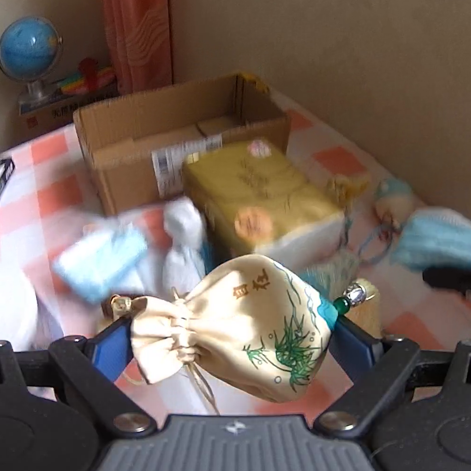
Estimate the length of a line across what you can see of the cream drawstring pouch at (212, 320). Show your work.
Actual size ≈ 7.6 cm
Edges: (131, 308), (329, 338)
Size in pixels = √((329 − 131)² + (338 − 308)²) = 200 px
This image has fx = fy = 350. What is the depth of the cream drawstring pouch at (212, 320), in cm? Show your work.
Depth = focal length × actual size / size in pixels = 350 × 7.6 / 200 = 13.3 cm
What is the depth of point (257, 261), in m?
0.144
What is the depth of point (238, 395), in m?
0.240
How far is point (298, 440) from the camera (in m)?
0.056
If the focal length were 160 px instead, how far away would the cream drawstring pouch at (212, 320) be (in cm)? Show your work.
Depth = focal length × actual size / size in pixels = 160 × 7.6 / 200 = 6.1 cm
